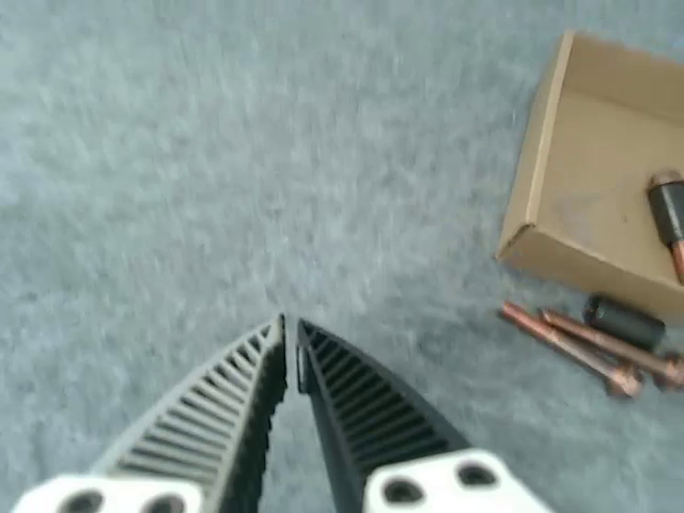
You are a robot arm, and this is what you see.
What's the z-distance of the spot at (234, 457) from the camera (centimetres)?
About 8.1 cm from the camera.
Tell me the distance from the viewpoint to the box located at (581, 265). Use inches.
Around 9.0 in.
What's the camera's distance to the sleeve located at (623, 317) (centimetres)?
23.1 cm.
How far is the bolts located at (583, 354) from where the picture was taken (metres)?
The bolts located at (583, 354) sits about 0.230 m away.
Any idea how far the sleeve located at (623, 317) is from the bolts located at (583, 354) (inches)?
Close to 1.0 in.
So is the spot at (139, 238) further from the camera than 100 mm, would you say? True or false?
true
